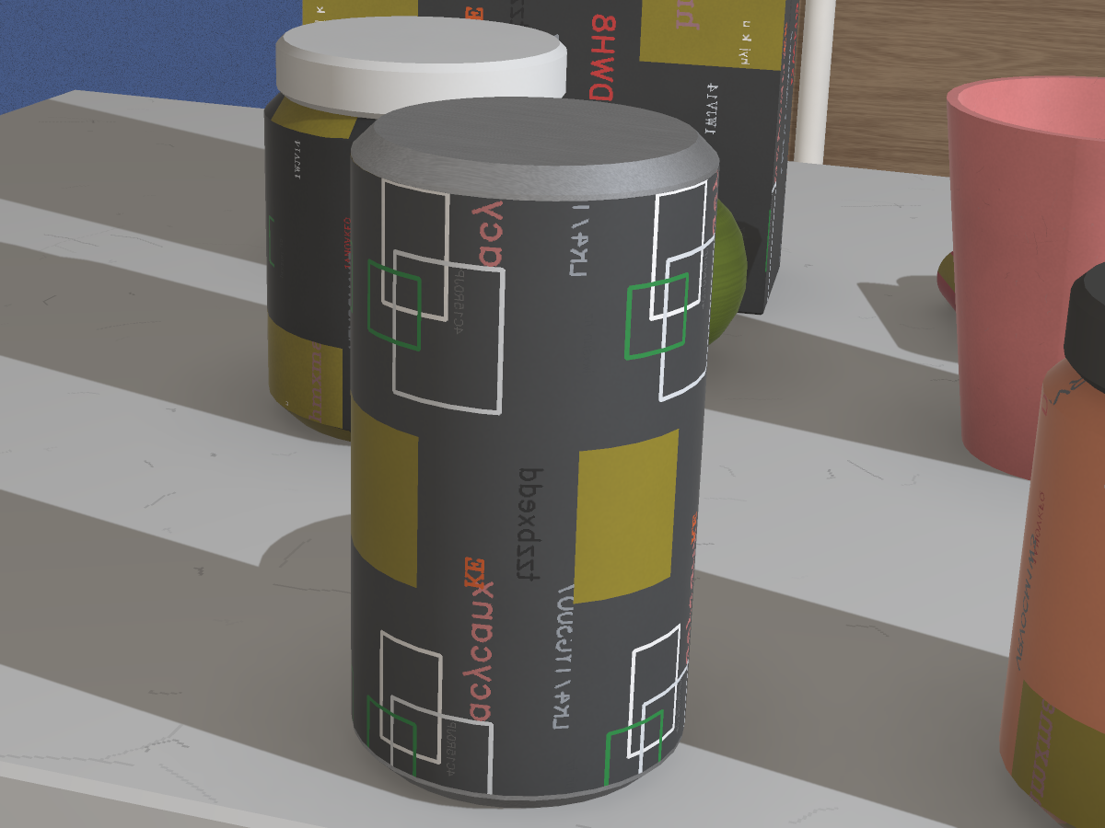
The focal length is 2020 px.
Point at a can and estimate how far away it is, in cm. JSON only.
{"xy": [526, 441], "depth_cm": 34.7}
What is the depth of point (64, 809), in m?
0.382
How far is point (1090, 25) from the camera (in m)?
1.839
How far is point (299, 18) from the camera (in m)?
4.044
